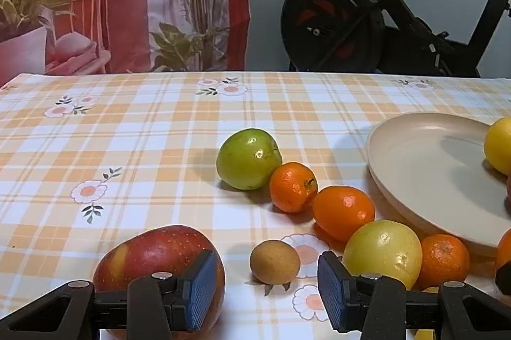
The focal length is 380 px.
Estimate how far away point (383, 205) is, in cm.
28.3
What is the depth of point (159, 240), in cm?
16.2
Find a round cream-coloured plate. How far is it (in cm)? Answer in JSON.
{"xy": [429, 168], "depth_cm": 31.4}
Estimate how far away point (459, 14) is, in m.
1.240
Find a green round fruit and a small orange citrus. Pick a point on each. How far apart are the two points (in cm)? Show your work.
Green round fruit: pixel (248, 157), depth ≈ 27.0 cm
Small orange citrus: pixel (294, 186), depth ≈ 25.7 cm
Difference in the image plane ≈ 3.7 cm
Depth difference = 27.0 - 25.7 = 1.3 cm
Distance = sqrt(difference in the image plane^2 + depth difference^2) = sqrt(3.7^2 + 1.3^2) = 3.9 cm
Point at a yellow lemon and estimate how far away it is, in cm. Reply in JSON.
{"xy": [508, 136], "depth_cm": 28.7}
